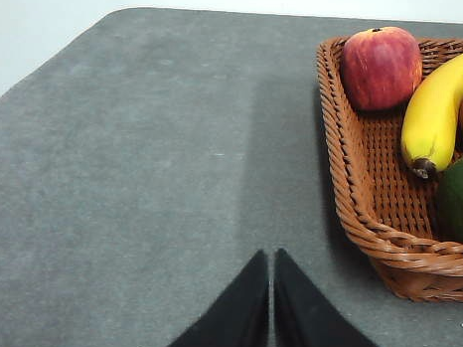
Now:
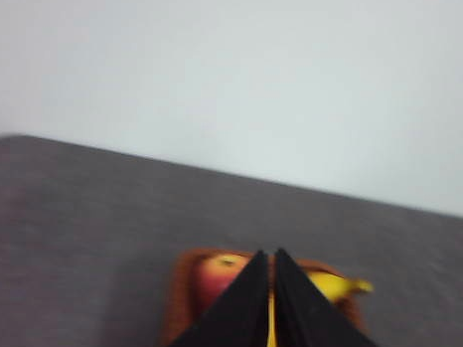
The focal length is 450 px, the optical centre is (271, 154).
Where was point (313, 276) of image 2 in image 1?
out of view
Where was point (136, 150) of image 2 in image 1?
[252, 4]
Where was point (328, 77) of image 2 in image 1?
out of view
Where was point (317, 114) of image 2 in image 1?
out of view
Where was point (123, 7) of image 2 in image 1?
out of view
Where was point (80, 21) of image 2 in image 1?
out of view
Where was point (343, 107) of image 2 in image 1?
out of view
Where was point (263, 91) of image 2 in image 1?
out of view
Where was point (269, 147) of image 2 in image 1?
out of view
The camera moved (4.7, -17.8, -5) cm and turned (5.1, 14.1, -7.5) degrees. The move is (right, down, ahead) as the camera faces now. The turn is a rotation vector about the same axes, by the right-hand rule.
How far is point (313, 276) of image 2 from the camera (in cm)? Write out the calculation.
In image 1: out of view, so can't triangulate
Depth ~ 50.9 cm
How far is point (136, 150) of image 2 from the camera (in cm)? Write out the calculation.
In image 1: (252, 4)
Lens distortion: small
Corrected for the turn = (252, 4) rotated by (-5.1, -14.1, 7.5) degrees = (158, 34)
Parallax in y = 34 - 150 = -116 px
Pixels from centre = 34 - 154 = -120 px
Depth = (focal length * move down - pixels from centre * move ahead) / parallax = (450 * (-17.8) - (-120) * (-5)) / (-116) = (-8010 - 600) / (-116) = -8610 / (-116) = 74.2 cm
